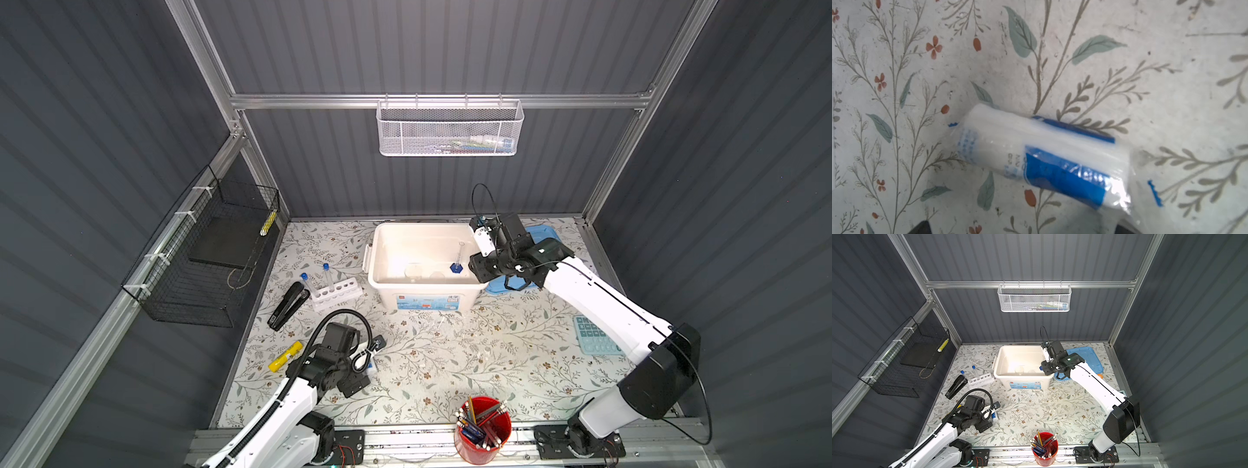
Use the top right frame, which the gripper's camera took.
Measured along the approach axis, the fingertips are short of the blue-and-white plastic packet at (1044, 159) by 1 centimetre.
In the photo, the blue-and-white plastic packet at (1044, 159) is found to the right of the gripper.
